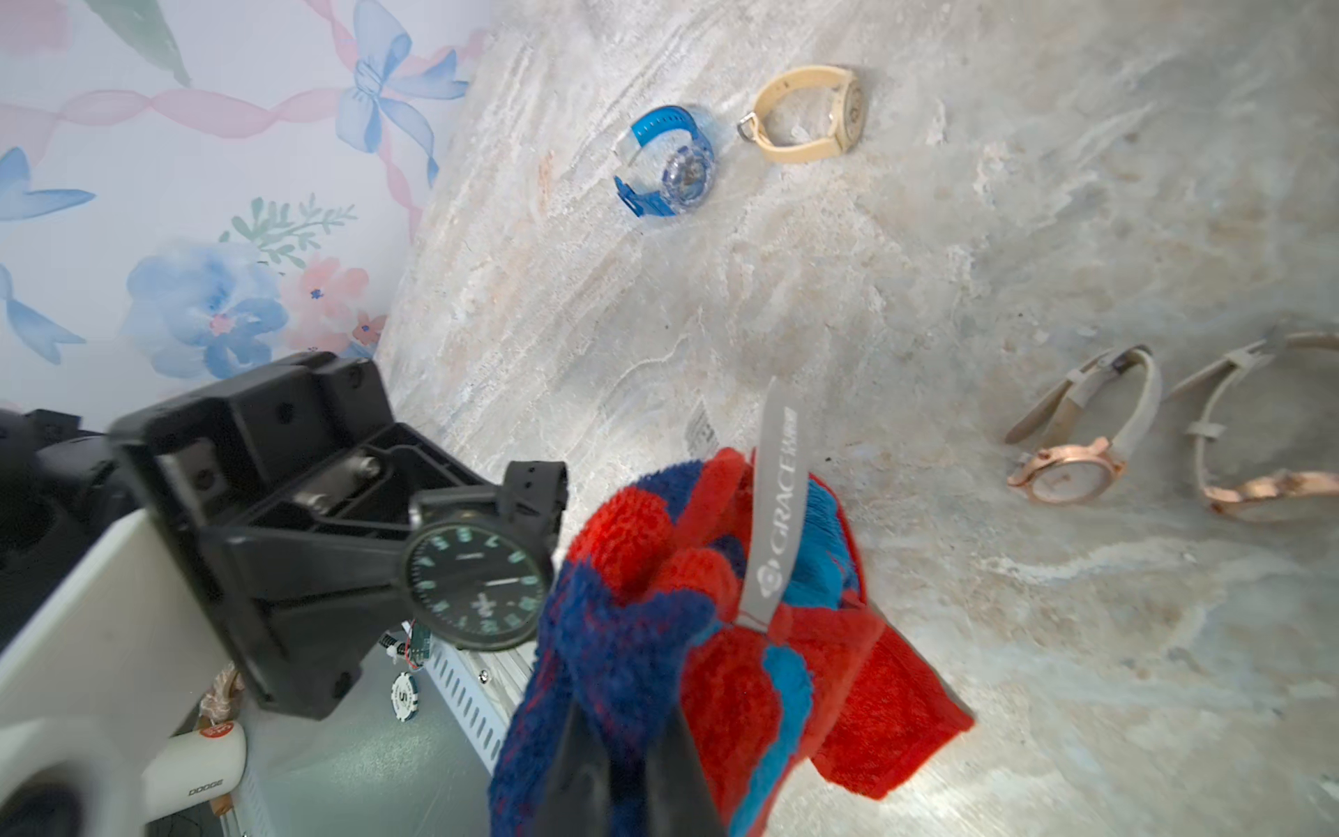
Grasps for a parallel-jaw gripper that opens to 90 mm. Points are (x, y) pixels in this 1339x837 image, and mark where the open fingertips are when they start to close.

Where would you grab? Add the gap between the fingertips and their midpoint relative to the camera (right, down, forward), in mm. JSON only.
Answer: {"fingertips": [[770, 180], [839, 62]], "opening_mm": 73, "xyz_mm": [103, -173, 294]}

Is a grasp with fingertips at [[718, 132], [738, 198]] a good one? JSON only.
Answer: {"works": false, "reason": "slips"}

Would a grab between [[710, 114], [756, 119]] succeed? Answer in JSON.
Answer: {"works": false, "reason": "misses"}

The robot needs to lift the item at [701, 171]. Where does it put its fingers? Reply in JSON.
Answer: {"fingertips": [[623, 218], [707, 114]]}

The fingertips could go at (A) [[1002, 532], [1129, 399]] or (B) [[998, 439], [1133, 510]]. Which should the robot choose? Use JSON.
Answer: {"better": "B", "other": "finger_hits_object"}

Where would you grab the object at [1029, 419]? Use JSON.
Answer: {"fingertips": [[985, 405], [1196, 472]]}

